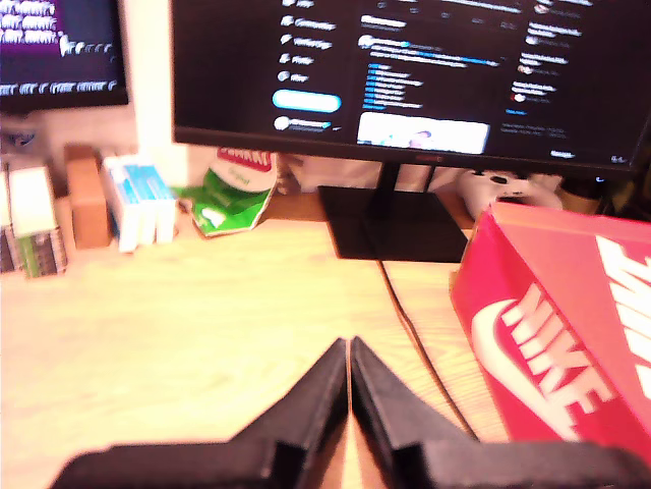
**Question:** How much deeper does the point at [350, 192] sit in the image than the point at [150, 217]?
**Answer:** 18.7 cm.

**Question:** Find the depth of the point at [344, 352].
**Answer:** 11.9 cm.

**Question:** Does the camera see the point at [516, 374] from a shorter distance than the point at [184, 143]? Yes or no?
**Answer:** Yes.

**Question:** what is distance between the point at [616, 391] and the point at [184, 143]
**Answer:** 42.1 cm.

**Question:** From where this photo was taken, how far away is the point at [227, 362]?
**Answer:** 37.8 cm.

